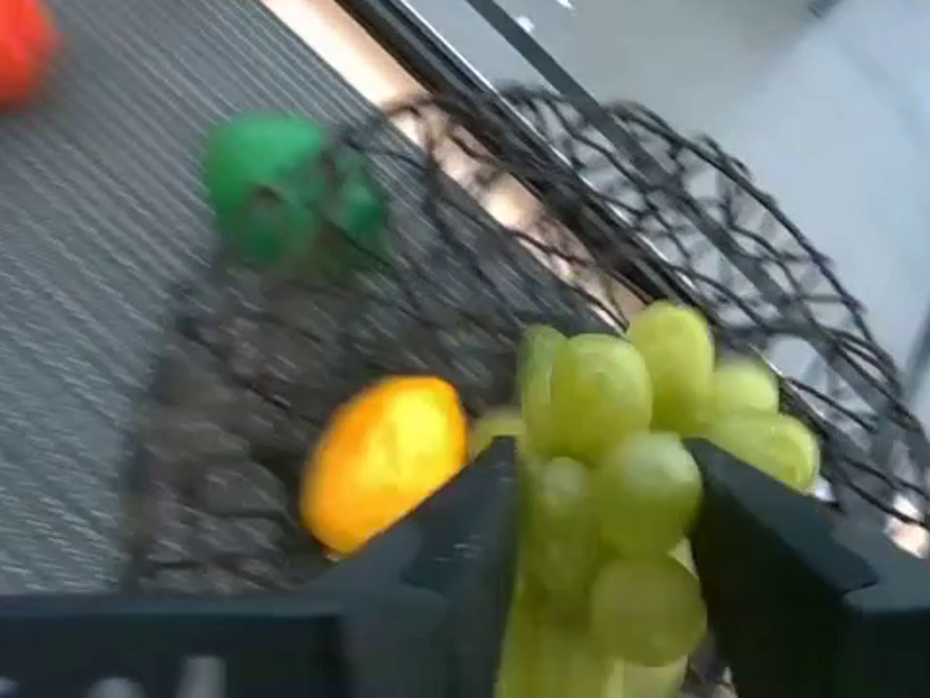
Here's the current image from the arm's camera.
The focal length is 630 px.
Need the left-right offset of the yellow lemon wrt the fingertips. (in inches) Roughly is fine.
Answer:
left 3 inches
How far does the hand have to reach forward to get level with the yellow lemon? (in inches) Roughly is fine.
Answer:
4 inches
